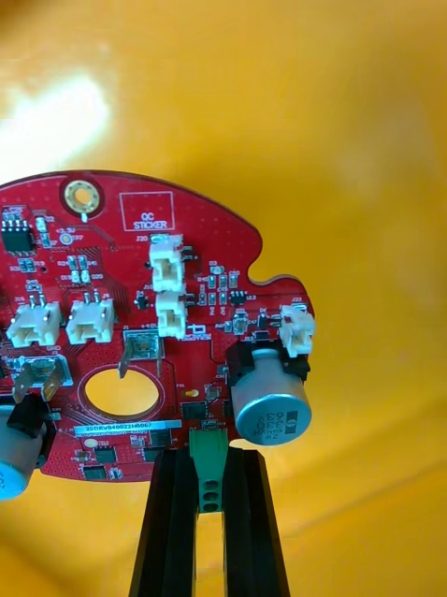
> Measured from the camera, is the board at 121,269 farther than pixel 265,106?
Nope.
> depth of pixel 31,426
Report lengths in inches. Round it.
The camera is 4 inches from pixel 31,426.
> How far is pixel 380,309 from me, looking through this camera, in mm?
Close to 155 millimeters.
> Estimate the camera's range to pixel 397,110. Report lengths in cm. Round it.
12 centimeters from the camera.
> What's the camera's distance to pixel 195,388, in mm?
101 millimeters from the camera.
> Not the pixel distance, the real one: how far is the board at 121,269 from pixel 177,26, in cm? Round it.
Roughly 8 centimeters in a straight line.
